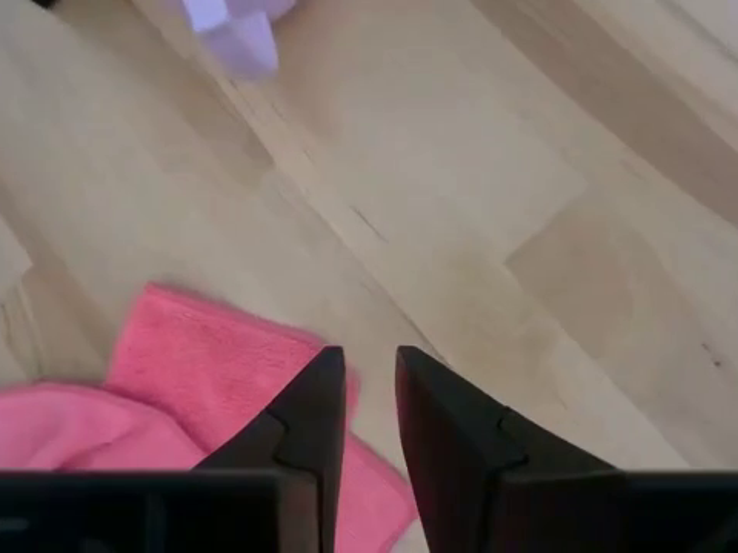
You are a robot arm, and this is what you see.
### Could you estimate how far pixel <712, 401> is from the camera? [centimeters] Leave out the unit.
20.2

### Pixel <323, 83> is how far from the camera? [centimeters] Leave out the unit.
22.8

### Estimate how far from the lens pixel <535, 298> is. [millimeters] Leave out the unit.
213

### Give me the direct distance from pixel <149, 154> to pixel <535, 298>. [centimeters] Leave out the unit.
19.6

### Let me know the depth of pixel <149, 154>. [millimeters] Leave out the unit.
244

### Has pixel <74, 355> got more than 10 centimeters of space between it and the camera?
Yep

